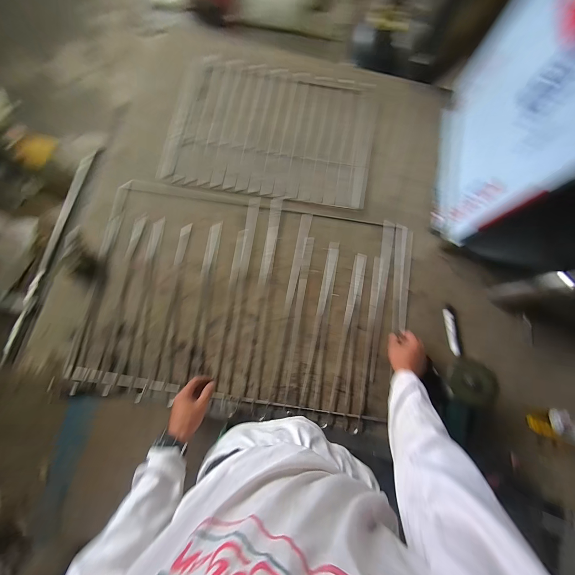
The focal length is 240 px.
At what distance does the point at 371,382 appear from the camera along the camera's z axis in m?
0.663

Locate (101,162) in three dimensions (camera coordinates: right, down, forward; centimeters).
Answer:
(-59.8, -40.3, 77.7)

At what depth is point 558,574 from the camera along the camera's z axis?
1206mm

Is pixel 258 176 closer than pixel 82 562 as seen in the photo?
No

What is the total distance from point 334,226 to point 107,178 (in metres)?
0.730

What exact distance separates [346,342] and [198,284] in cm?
45.1

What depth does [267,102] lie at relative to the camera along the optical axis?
0.827 meters

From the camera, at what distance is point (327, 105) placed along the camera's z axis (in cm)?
82.4

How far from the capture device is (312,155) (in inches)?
30.68

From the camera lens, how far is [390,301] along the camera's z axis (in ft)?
2.291

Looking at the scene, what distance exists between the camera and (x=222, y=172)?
2.501ft

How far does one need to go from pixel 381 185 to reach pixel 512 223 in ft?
1.478

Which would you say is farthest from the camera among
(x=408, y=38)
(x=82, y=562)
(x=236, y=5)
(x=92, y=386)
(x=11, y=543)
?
(x=236, y=5)

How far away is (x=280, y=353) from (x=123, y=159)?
77.0 centimetres

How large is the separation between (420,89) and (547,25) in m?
0.429

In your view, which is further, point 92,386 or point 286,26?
point 286,26

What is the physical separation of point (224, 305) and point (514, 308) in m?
0.818

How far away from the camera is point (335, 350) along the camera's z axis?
0.667 meters

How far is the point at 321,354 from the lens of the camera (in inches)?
26.18

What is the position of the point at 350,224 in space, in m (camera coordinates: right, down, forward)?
(0.191, -0.190, 0.735)

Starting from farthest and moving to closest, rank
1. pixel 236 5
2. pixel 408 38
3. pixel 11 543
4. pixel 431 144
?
pixel 236 5
pixel 11 543
pixel 408 38
pixel 431 144

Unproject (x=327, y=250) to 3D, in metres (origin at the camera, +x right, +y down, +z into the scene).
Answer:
(0.118, -0.109, 0.720)

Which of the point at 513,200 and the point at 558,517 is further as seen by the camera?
the point at 558,517
